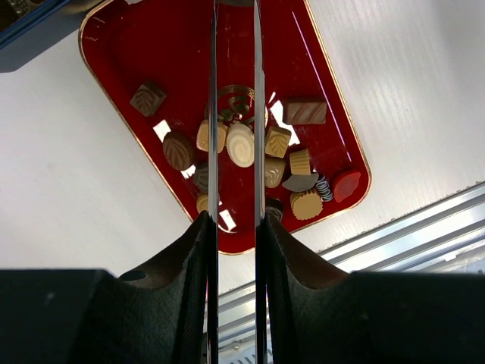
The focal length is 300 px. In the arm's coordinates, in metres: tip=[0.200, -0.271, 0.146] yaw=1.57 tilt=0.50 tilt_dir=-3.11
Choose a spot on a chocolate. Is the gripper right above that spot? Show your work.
Chocolate: pixel (241, 145)
Spot straight below the gripper: (239, 154)
Error right in the image ~ 0.001 m
Error up in the image ~ 0.008 m
Image right, in the arm's axes = (cos(yaw), sin(yaw)) = (cos(1.57), sin(1.57)) = (0.001, 1.000)
Image up, in the arm's axes = (-sin(yaw), cos(yaw)) = (-1.000, 0.001)
Move = error right * image right + error up * image up = 0.001 * (0.001, 1.000) + 0.008 * (-1.000, 0.001) = (-0.008, 0.001) m
New position = tip + move = (0.200, -0.271) + (-0.008, 0.001) = (0.192, -0.270) m
Length of the move = sqrt((-0.008)**2 + 0.001**2) = 0.008 m
Lined up (within 0.02 m)? 0.008 < 0.02, so yes
